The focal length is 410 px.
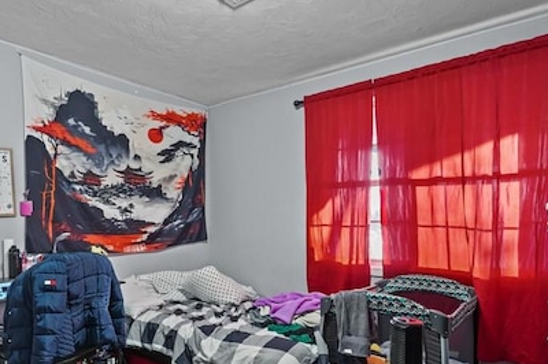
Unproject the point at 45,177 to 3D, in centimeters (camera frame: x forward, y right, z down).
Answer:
(307, -180, -4)

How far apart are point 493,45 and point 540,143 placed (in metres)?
0.77

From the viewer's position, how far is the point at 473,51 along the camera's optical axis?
3163 mm

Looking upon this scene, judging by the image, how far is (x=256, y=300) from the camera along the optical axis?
139 inches

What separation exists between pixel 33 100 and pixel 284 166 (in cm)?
223

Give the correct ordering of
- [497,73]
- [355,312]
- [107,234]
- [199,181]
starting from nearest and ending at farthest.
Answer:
[355,312], [497,73], [107,234], [199,181]

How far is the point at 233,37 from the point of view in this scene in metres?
3.04

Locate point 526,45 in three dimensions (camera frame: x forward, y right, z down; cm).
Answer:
(288, 157, -84)

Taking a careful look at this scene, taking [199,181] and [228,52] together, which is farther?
[199,181]

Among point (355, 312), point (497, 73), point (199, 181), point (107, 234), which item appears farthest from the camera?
point (199, 181)

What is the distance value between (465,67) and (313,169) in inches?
53.0

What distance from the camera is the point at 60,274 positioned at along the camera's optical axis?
2082 mm

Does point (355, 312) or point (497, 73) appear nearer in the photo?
point (355, 312)

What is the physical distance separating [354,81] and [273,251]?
173cm

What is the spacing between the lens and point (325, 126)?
3.71m

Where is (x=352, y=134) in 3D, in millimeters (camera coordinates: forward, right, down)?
(3537, 634, -376)

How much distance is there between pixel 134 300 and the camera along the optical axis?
3.21 metres

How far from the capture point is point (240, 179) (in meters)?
4.37

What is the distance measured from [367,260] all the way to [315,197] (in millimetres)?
713

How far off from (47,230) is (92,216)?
1.36ft

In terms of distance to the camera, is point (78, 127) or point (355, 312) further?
point (78, 127)

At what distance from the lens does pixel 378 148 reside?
340 centimetres

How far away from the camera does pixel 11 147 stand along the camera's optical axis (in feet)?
9.47
